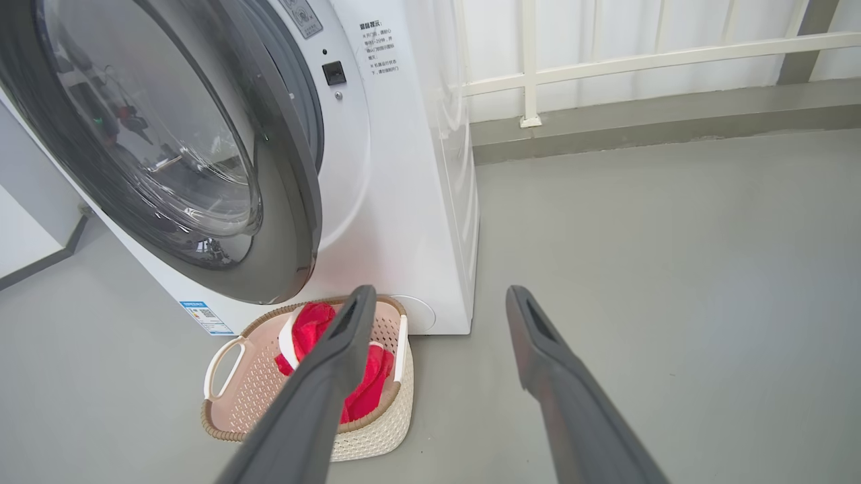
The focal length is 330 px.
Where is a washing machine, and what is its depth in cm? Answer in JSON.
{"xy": [249, 123], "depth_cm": 25.7}
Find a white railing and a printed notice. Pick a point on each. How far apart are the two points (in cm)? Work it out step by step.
White railing: at (718, 51), depth ≈ 101.3 cm
Printed notice: at (198, 310), depth ≈ 70.3 cm
Gap in the image plane ≈ 164.3 cm
Depth gap = 101.3 − 70.3 = 31.0 cm
Distance = √(gap in the image plane² + depth gap²) = √(164.3² + 31.0²) = 167.2 cm
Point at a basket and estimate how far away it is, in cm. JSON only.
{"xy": [368, 437], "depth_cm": 44.1}
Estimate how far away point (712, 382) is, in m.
0.49
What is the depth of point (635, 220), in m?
0.81
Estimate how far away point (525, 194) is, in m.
1.01
